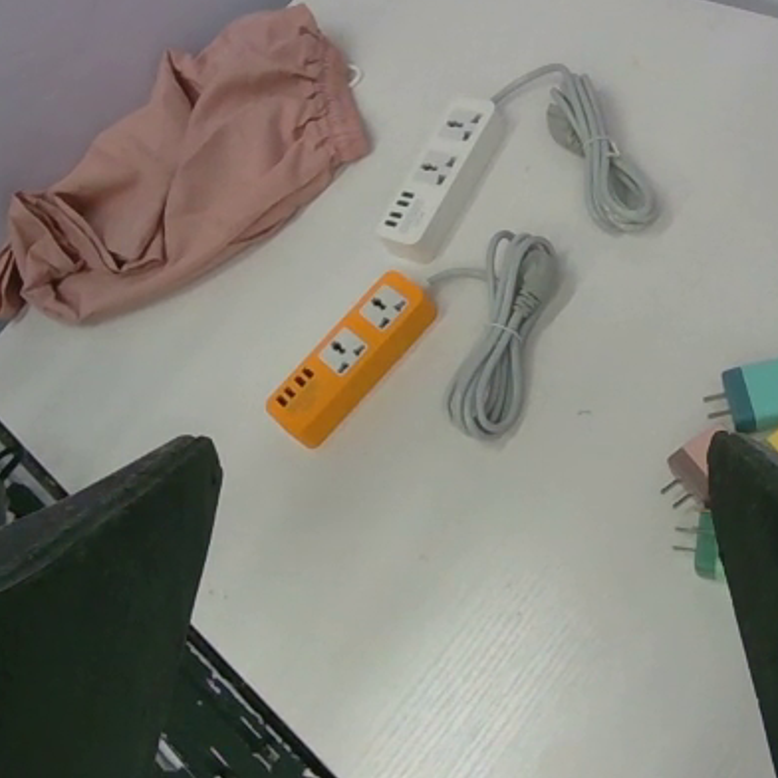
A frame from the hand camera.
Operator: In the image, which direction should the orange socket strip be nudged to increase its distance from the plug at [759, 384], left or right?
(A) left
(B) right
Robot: A
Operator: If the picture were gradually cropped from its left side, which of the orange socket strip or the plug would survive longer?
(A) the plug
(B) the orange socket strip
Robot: A
